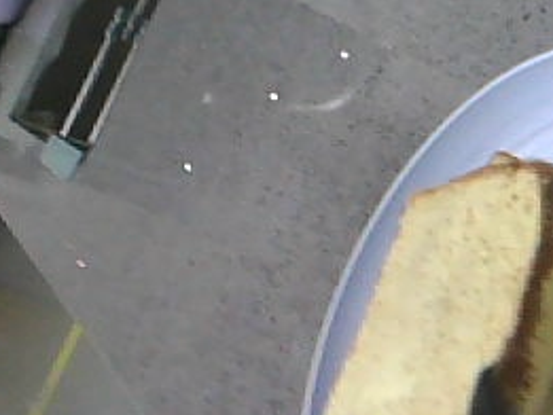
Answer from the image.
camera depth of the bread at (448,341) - 30.7 cm
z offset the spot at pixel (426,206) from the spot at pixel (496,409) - 25.4 cm
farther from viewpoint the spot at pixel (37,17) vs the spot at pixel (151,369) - The spot at pixel (37,17)
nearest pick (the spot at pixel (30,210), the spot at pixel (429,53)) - The spot at pixel (429,53)
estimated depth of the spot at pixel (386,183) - 51.9 cm
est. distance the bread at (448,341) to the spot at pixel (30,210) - 94.4 cm
